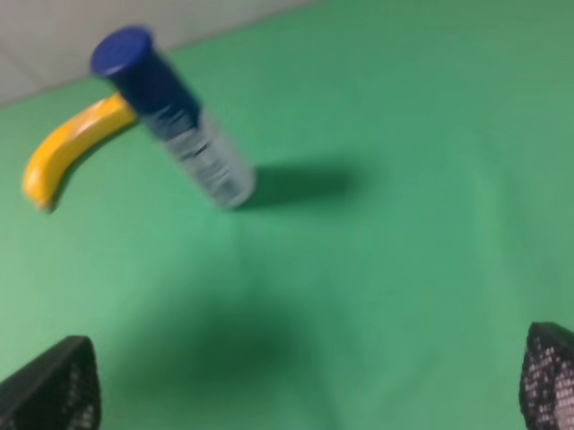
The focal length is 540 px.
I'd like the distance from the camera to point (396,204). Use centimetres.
~41.4 centimetres

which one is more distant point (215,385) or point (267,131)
point (267,131)

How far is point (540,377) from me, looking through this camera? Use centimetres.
~11.4 centimetres

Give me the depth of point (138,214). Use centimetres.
~51.9 centimetres

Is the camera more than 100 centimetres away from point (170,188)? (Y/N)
N

